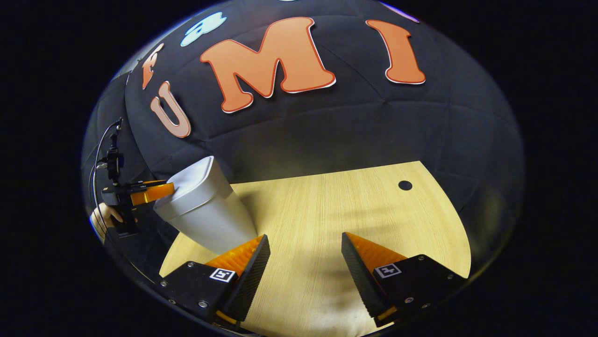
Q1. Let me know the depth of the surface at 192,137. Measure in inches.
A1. Approx. 19.2 inches.

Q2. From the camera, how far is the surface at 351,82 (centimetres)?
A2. Approx. 31.8 centimetres.

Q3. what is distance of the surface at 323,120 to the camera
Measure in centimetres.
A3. Approx. 41.7 centimetres.

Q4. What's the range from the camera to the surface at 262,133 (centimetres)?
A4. Approx. 46.8 centimetres.

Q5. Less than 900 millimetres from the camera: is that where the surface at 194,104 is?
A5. Yes.

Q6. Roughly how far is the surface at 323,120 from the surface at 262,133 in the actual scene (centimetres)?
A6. Approx. 20.4 centimetres.

